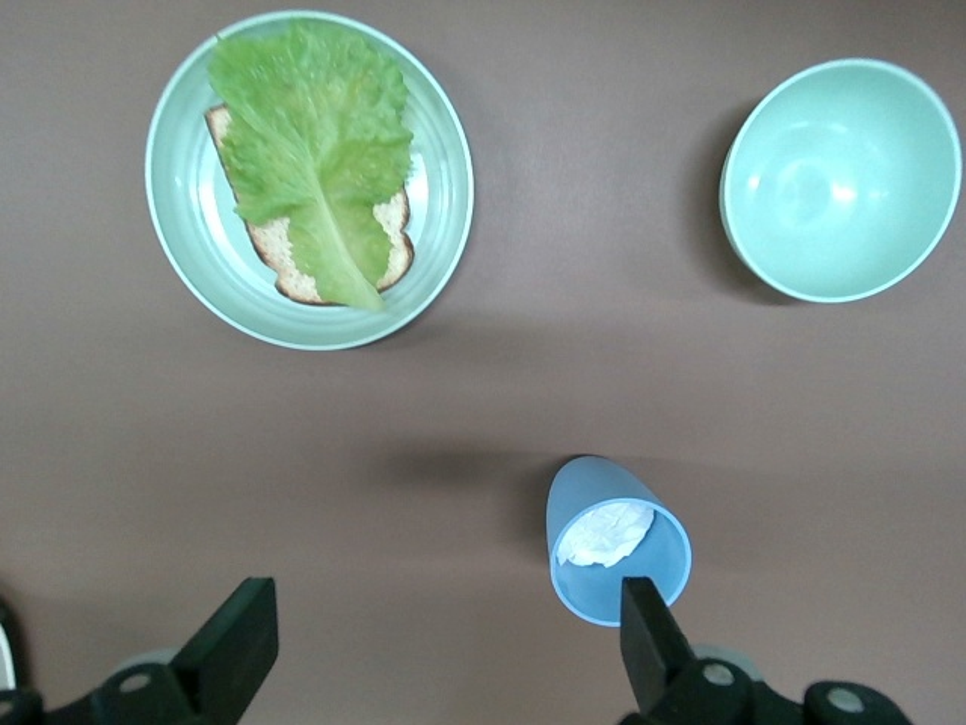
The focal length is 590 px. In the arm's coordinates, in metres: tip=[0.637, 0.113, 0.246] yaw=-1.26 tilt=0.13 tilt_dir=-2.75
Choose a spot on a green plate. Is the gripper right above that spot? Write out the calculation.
Green plate: pixel (183, 225)
Going straight down, the gripper lands at: (468, 382)
Error right in the picture: about -0.177 m
Error up in the picture: about 0.109 m
Picture right, in the arm's axes = (cos(yaw), sin(yaw)) = (cos(-1.26), sin(-1.26)) = (0.306, -0.952)
Picture up, in the arm's axes = (-sin(yaw), cos(yaw)) = (0.952, 0.306)
Move = error right * picture right + error up * picture up = -0.177 * (0.306, -0.952) + 0.109 * (0.952, 0.306) = (0.050, 0.202) m
New position = tip + move = (0.637, 0.113) + (0.050, 0.202) = (0.687, 0.315) m
Distance to move = sqrt(0.050^2 + 0.202^2) = 0.208 m
Lined up (within 0.02 m)? 0.208 >= 0.02, so no
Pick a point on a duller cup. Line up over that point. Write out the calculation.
Duller cup: pixel (616, 541)
Going straight down, the gripper lands at: (468, 382)
Error right in the picture: about 0.095 m
Error up in the picture: about -0.094 m
Picture right, in the arm's axes = (cos(yaw), sin(yaw)) = (cos(-1.26), sin(-1.26)) = (0.306, -0.952)
Picture up, in the arm's axes = (-sin(yaw), cos(yaw)) = (0.952, 0.306)
Move = error right * picture right + error up * picture up = 0.095 * (0.306, -0.952) + (-0.094) * (0.952, 0.306) = (-0.060, -0.119) m
New position = tip + move = (0.637, 0.113) + (-0.060, -0.119) = (0.577, -0.006) m
Distance to move = sqrt((-0.060)^2 + (-0.119)^2) = 0.133 m
Lined up already (within 0.02 m)? 0.133 >= 0.02, so no
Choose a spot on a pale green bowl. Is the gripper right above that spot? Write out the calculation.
Pale green bowl: pixel (839, 180)
Going straight down, the gripper lands at: (468, 382)
Error right in the picture: about 0.240 m
Error up in the picture: about 0.131 m
Picture right, in the arm's axes = (cos(yaw), sin(yaw)) = (cos(-1.26), sin(-1.26)) = (0.306, -0.952)
Picture up, in the arm's axes = (-sin(yaw), cos(yaw)) = (0.952, 0.306)
Move = error right * picture right + error up * picture up = 0.240 * (0.306, -0.952) + 0.131 * (0.952, 0.306) = (0.198, -0.188) m
New position = tip + move = (0.637, 0.113) + (0.198, -0.188) = (0.835, -0.075) m
Distance to move = sqrt(0.198^2 + (-0.188)^2) = 0.273 m
Lined up (within 0.02 m)? 0.273 >= 0.02, so no
